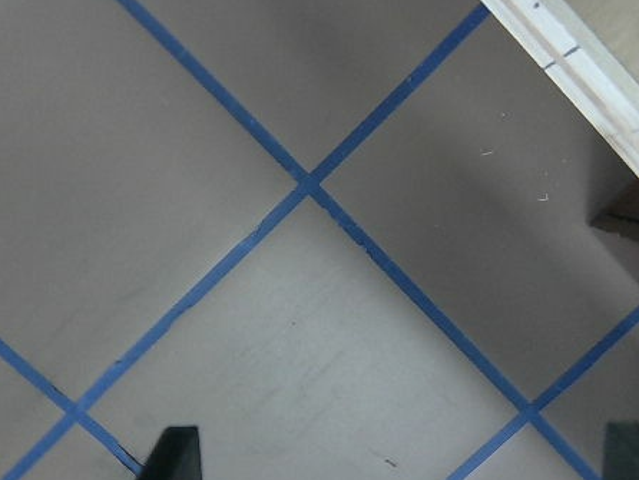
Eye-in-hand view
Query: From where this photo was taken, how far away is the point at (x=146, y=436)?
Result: ~49.5 cm
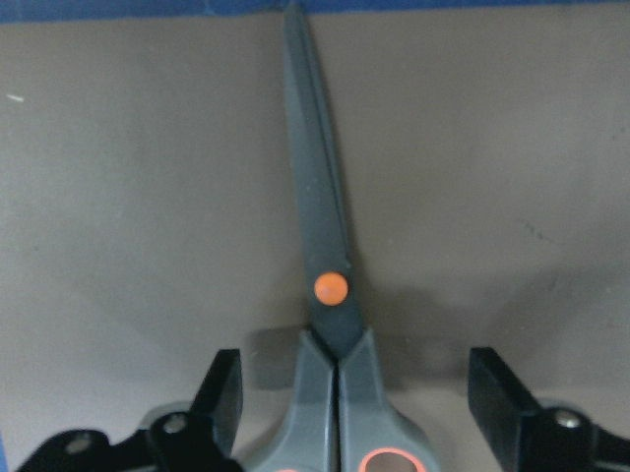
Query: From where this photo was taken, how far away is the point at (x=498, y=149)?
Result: ~13.9 cm
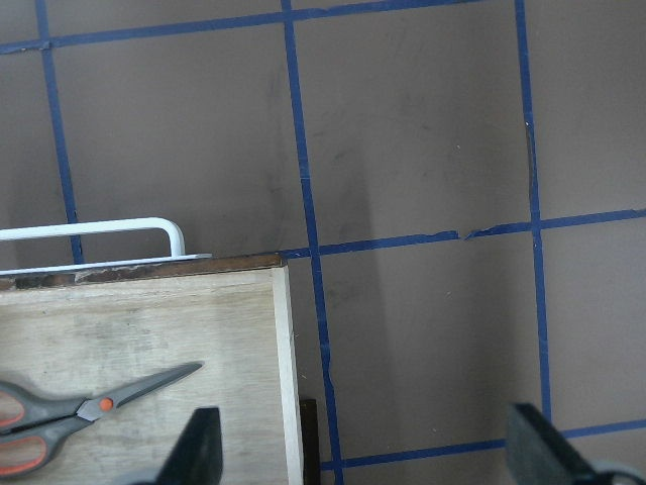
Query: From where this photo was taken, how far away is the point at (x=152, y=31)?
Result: ~47.0 cm
